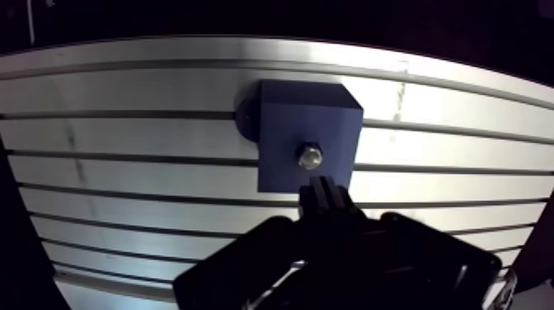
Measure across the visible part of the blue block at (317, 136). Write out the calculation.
Actual span: about 7.3 cm
Endpoints: (260, 135), (358, 138)
Apparent span = sqrt((358 - 260)^2 + (138 - 135)^2) = 98 px
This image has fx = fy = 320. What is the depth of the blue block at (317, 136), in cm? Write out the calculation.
Depth = focal length * actual span / apparent span = 320 * 7.3 / 98 = 23.8 cm
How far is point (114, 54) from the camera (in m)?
0.265
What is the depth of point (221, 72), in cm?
27.6
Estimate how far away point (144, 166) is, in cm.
32.2
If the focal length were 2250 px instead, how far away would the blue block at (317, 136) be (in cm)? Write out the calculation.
Depth = focal length * actual span / apparent span = 2250 * 7.3 / 98 = 167.6 cm
